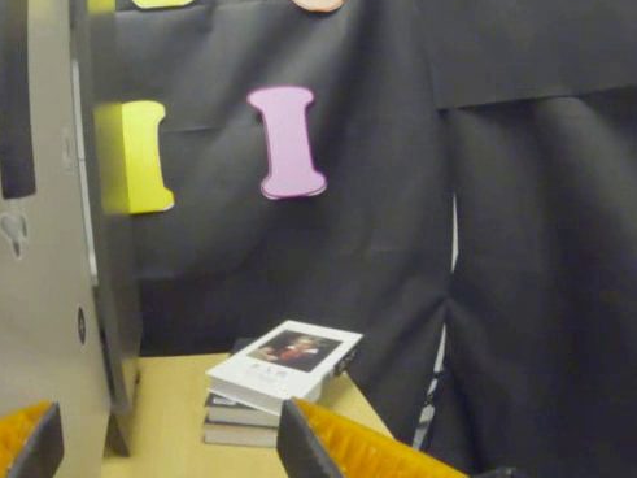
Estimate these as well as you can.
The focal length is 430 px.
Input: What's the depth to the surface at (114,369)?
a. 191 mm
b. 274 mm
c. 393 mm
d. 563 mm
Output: c. 393 mm
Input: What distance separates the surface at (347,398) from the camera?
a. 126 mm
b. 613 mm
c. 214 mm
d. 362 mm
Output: b. 613 mm
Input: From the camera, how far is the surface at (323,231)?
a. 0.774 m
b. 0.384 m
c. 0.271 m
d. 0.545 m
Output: a. 0.774 m
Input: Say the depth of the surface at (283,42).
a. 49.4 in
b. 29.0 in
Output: b. 29.0 in
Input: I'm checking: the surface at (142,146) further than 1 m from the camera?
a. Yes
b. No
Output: b. No
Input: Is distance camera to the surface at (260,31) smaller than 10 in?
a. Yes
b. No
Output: b. No
